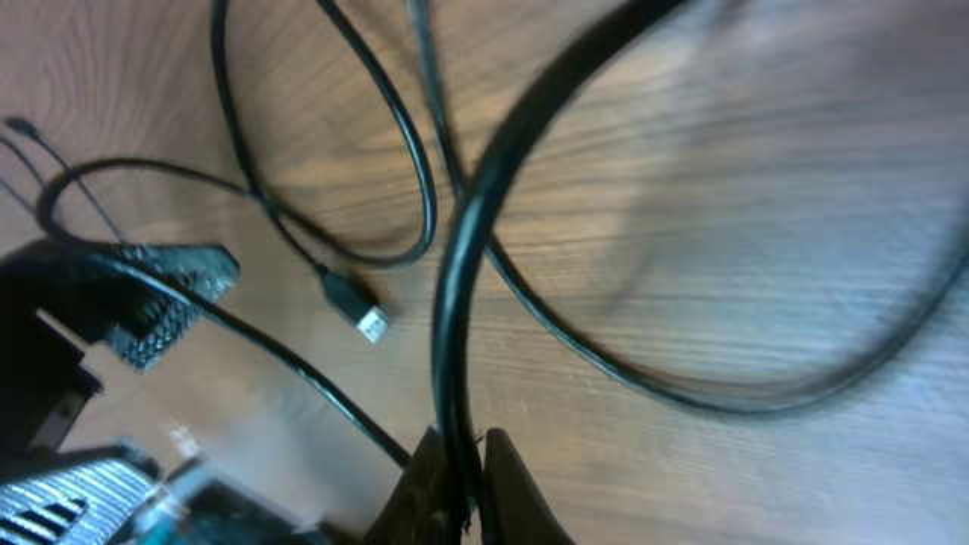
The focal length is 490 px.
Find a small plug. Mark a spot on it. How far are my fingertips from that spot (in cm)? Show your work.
Where the fingertips would meet: pixel (479, 450), depth ≈ 9.5 cm
Small plug: pixel (352, 297), depth ≈ 24.7 cm
Ahead = object depth - fingertip depth = 24.7 - 9.5 = 15.2 cm
Right of the fingertips ≈ -6.4 cm
Down from the fingertips ≈ -2.1 cm
Distance = √(ahead² + right² + down²) = √(15.2² + (-6.4)² + (-2.1)²) = 16.6 cm
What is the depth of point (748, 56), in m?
0.108
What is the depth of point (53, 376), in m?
0.196
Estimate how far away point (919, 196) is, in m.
0.103
